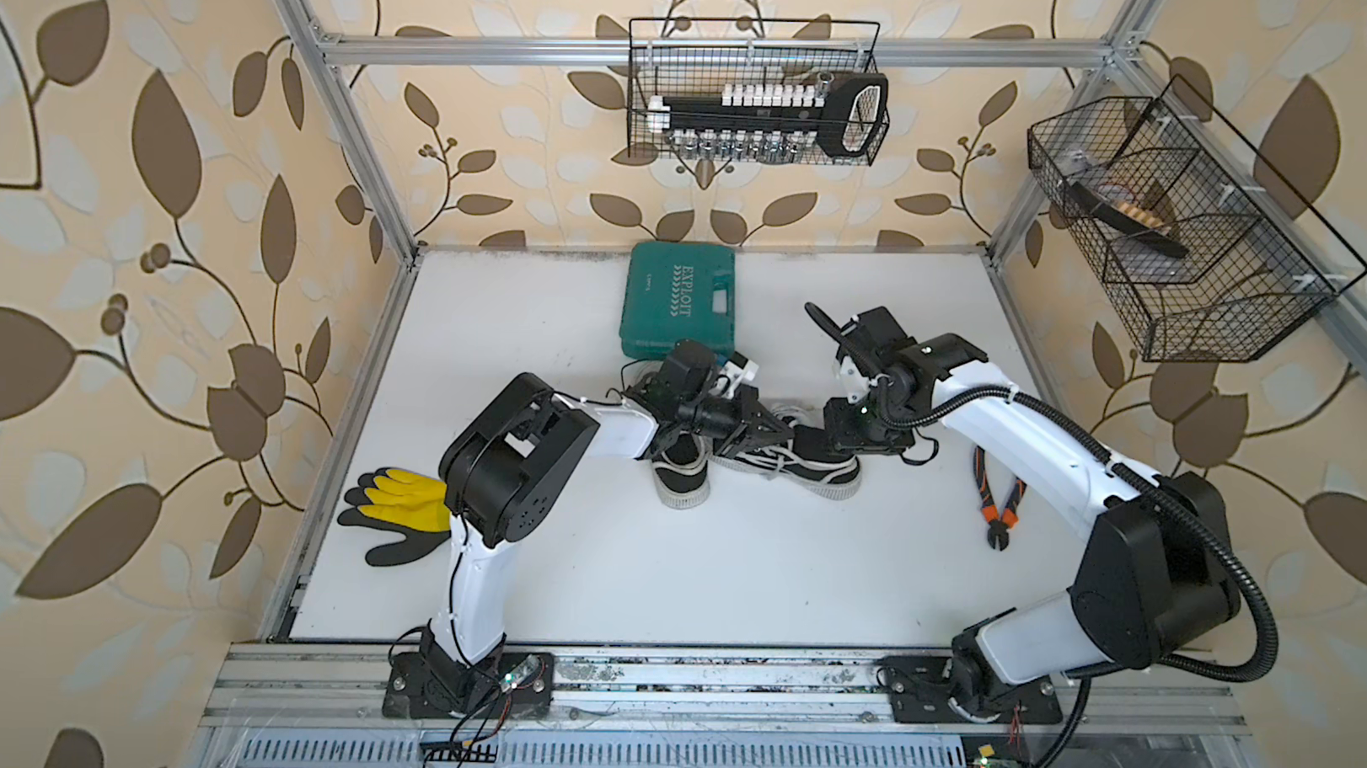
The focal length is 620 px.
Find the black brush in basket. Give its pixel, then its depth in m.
(1118, 205), 0.766 m
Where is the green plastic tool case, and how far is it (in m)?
(678, 293), 1.092 m
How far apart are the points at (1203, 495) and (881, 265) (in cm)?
82.3
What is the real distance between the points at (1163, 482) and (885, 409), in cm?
26.8
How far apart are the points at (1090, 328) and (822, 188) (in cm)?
49.8
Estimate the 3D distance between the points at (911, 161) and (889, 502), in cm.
59.4
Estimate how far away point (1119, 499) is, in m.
0.450
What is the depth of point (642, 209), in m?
1.190
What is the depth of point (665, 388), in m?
0.788
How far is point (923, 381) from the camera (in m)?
0.601
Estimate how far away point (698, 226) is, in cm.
123.1
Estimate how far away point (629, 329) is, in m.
1.058
